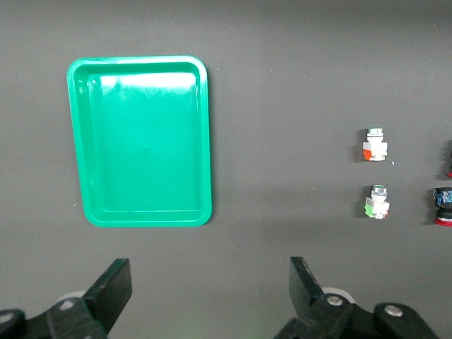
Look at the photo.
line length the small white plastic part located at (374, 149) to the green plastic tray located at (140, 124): 45.7 centimeters
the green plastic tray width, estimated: 26.1 centimeters
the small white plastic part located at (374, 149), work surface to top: 3.4 centimeters
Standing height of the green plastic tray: 2.9 centimeters
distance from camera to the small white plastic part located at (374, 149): 51.6 centimeters
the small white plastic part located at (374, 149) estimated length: 6.2 centimeters
